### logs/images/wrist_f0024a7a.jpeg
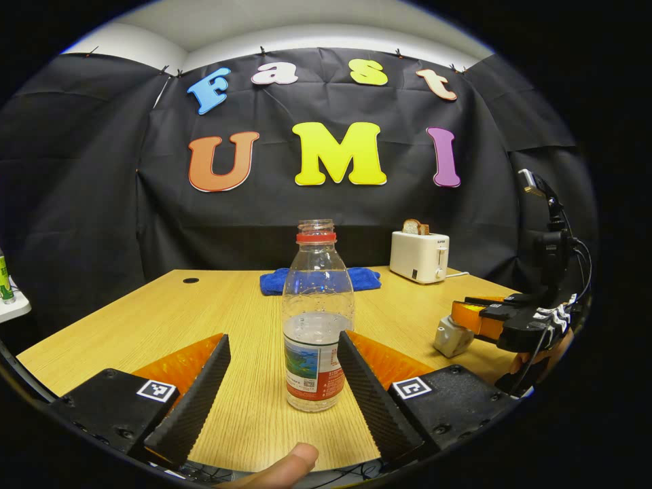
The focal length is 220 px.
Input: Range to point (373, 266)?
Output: Around 79.6 centimetres.
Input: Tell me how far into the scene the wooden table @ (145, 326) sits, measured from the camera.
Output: Around 25.3 centimetres.
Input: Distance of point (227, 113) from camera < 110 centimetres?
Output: Yes.
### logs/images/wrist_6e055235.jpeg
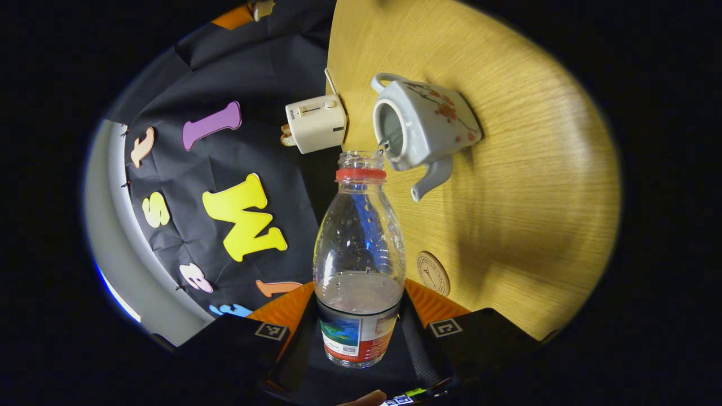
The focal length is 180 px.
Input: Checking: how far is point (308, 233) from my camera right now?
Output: Around 61.8 centimetres.
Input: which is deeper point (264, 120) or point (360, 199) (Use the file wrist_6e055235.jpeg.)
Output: Point (264, 120).
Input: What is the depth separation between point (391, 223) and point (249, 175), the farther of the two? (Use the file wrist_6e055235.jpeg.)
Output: Around 44.0 centimetres.
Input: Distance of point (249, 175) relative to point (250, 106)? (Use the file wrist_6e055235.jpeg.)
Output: Around 29.6 centimetres.
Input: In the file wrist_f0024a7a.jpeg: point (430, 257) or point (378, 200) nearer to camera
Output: Point (430, 257).
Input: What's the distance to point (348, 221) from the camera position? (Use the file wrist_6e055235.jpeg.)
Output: Around 10.0 centimetres.
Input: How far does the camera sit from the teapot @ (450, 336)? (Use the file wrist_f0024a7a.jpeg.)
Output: Around 23.2 centimetres.
